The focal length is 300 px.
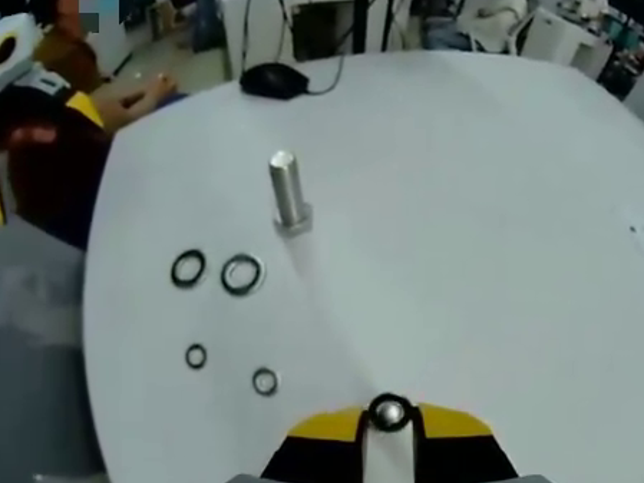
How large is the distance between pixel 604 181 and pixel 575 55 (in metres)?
3.659

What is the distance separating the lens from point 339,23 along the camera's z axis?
6.194 feet

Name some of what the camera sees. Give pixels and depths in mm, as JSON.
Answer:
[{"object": "small bolt", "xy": [389, 413], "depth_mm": 110}]

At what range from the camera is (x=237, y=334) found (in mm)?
201

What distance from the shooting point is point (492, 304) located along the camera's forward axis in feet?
0.643

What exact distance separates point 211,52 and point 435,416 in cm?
388.5

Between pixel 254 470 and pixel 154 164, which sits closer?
pixel 254 470

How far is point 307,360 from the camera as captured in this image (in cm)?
18.7

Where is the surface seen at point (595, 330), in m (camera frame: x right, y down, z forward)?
(0.227, 0.070, 0.170)

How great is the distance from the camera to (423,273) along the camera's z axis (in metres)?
0.217

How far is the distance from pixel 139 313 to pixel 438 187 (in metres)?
0.288

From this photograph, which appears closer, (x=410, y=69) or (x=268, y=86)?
(x=268, y=86)

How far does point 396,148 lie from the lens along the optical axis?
0.999 ft

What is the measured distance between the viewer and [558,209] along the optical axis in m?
0.247

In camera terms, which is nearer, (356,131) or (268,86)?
(356,131)

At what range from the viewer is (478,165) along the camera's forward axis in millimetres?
286

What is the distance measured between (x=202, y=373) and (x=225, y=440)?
4.9 cm

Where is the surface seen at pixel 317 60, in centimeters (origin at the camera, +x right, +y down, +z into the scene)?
(-2.1, -31.4, 46.4)
